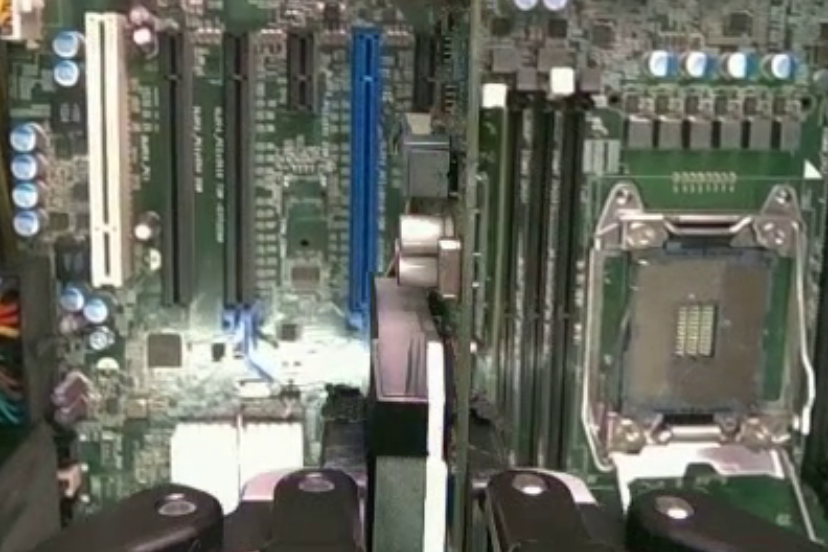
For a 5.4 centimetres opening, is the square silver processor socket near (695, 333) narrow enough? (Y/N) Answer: N
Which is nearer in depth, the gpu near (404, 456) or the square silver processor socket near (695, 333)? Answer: the gpu
